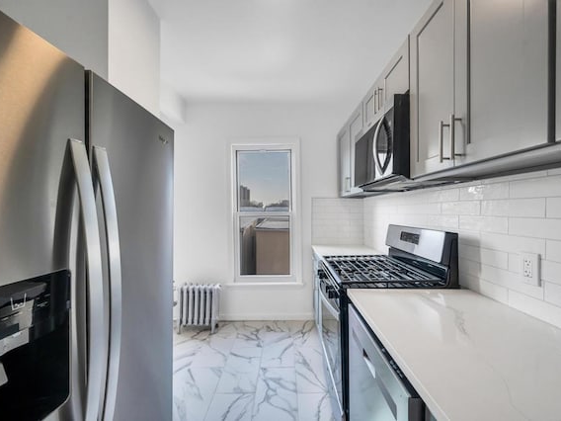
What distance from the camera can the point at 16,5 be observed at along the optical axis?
3.67ft

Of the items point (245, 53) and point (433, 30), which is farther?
point (245, 53)

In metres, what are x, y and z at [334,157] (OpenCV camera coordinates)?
(0.64, -0.63, 3.46)

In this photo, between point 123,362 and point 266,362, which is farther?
point 266,362

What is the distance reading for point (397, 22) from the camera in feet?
6.50

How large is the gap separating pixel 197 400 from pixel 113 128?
1994mm

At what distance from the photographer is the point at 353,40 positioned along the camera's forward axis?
2176mm

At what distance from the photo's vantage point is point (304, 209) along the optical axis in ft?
11.4

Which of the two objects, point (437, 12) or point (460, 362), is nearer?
point (460, 362)

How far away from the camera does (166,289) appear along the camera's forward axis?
126 cm

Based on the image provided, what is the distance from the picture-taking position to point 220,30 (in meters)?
2.07

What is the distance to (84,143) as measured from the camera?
78 cm

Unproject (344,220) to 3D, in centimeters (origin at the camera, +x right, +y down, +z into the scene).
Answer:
(76, 12, 345)

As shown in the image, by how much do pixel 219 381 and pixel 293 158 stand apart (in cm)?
239

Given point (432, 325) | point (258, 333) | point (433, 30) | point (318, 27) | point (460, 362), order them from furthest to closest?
point (258, 333) → point (318, 27) → point (433, 30) → point (432, 325) → point (460, 362)

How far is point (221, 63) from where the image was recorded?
253cm

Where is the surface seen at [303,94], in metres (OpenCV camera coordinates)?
(0.26, -1.26, 3.16)

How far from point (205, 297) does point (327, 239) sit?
1532 mm

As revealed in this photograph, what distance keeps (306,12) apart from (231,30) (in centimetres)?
55

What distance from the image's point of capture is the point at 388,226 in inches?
95.3

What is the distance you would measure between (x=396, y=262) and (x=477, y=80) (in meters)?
1.46

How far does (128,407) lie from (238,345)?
2.07m

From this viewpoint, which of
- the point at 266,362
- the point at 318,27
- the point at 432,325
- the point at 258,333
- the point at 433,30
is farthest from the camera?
the point at 258,333
